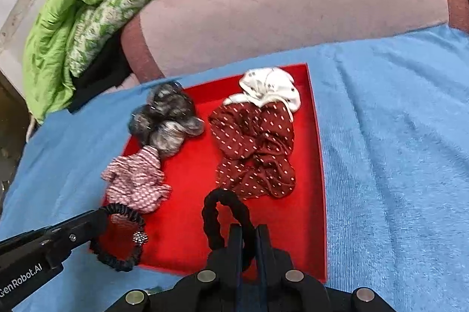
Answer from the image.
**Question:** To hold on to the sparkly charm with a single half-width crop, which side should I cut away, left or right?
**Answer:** Right

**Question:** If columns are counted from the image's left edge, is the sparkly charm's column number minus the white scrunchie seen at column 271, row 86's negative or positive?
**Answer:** Negative

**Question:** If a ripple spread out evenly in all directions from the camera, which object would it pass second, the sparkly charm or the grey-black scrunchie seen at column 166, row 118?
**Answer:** The grey-black scrunchie

